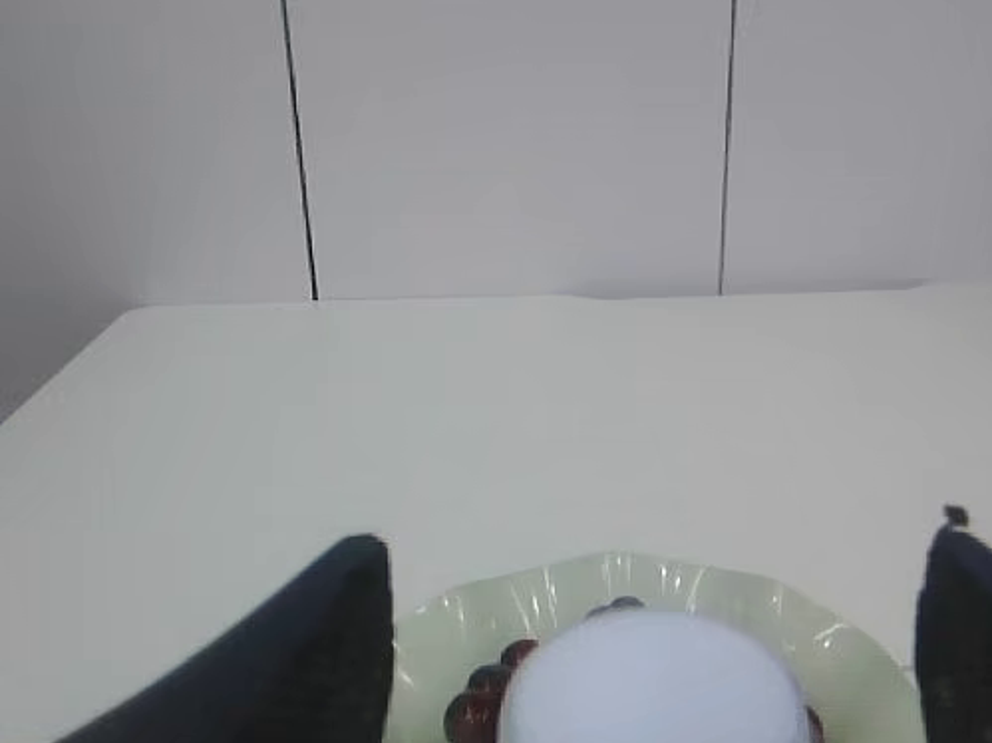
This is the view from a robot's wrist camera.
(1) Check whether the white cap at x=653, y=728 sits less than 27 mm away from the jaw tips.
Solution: Yes.
